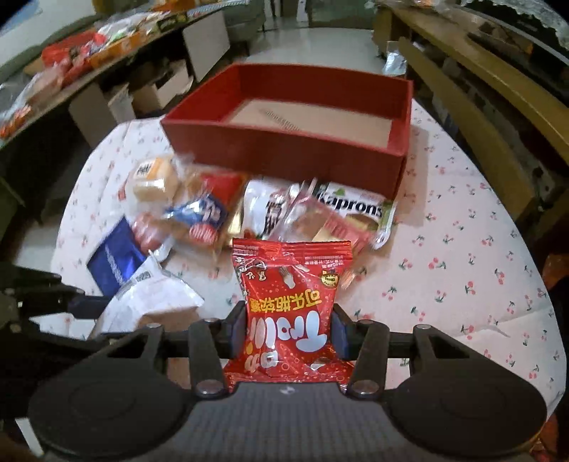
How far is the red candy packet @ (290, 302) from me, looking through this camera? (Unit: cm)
Somewhere near 13.2 cm.
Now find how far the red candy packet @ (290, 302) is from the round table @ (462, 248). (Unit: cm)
Roughly 19.9 cm in a straight line.
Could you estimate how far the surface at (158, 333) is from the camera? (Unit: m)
Looks like 0.080 m.
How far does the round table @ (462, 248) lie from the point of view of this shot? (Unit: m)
Its depth is about 0.224 m.
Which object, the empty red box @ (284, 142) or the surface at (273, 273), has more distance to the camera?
The empty red box @ (284, 142) lies farther out.
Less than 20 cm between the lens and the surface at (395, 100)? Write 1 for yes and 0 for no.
0
